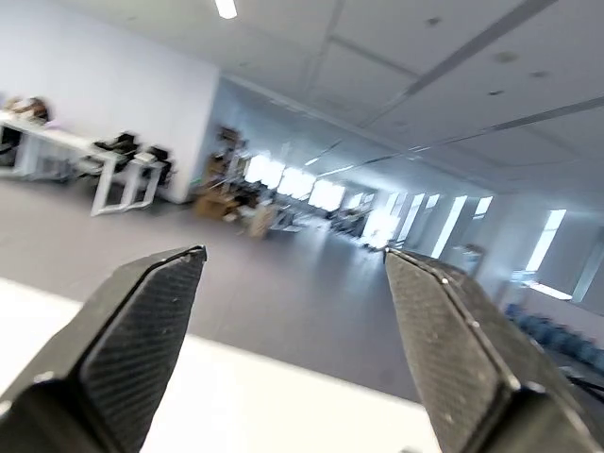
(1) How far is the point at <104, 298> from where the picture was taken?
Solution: 6 centimetres
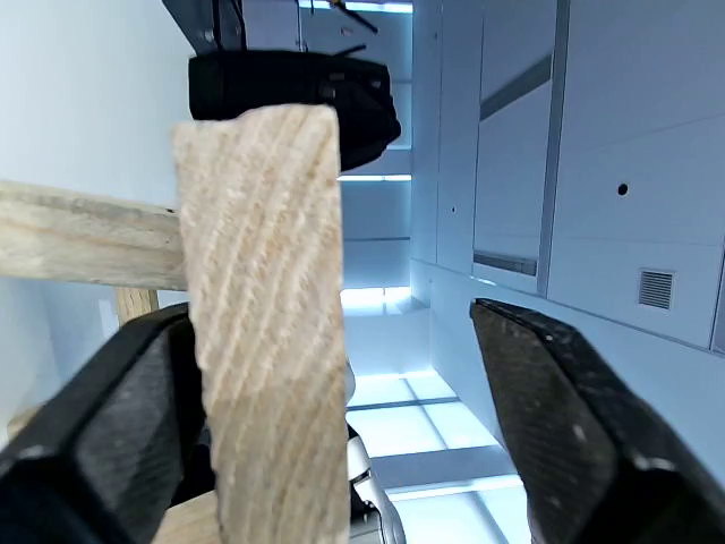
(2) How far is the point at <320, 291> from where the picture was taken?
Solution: 7 centimetres
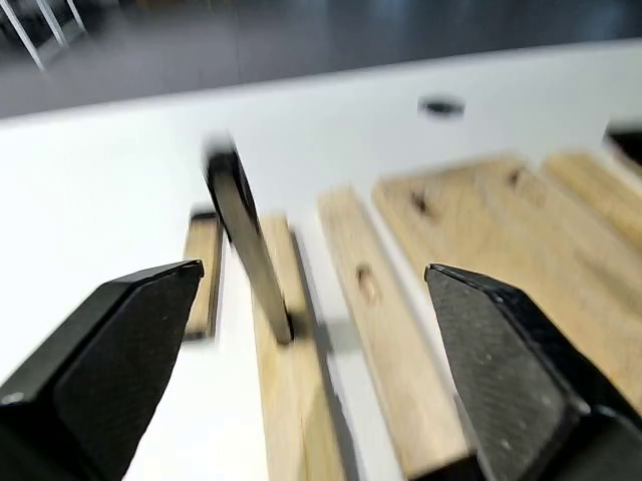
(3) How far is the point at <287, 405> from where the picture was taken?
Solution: 16 centimetres
